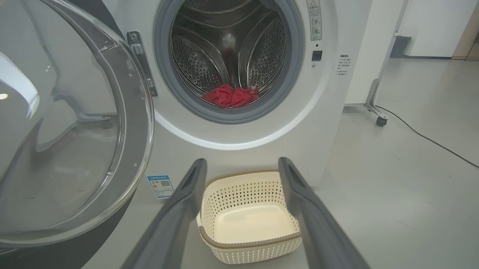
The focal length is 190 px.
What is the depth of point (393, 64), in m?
2.30
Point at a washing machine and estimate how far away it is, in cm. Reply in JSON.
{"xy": [102, 79], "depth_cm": 26.5}
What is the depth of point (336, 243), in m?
0.06
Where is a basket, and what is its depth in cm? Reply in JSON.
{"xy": [248, 226], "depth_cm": 53.4}
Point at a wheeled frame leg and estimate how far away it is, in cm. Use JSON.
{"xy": [369, 105], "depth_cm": 111.0}
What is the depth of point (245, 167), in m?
0.55
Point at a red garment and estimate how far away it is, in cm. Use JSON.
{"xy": [245, 95], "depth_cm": 52.7}
